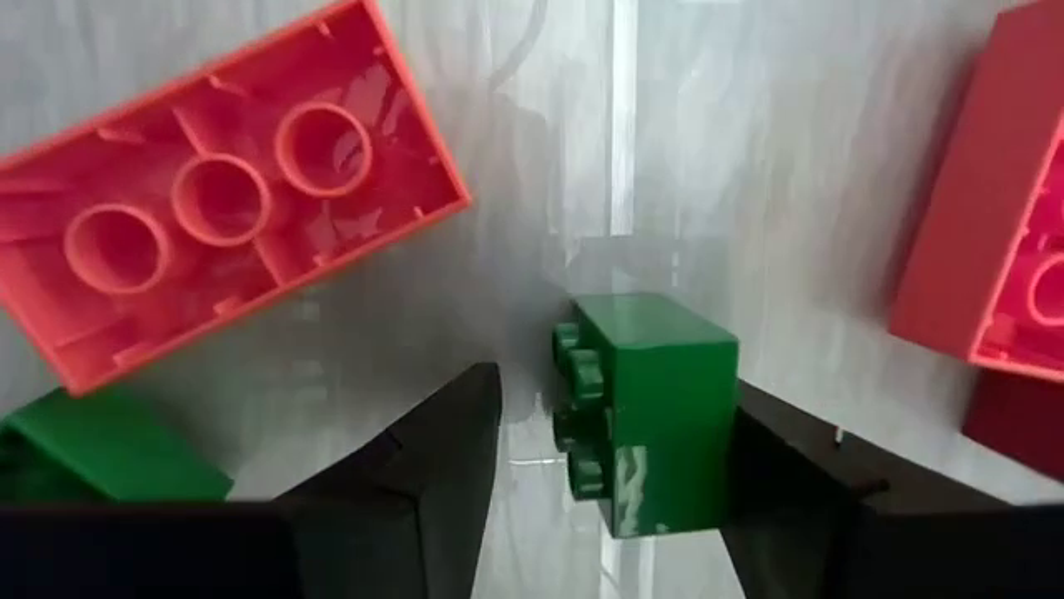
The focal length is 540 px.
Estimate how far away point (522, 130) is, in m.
0.099
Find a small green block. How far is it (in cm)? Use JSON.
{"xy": [645, 408], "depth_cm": 7.8}
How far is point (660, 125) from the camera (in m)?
0.102
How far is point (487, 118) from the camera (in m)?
0.098
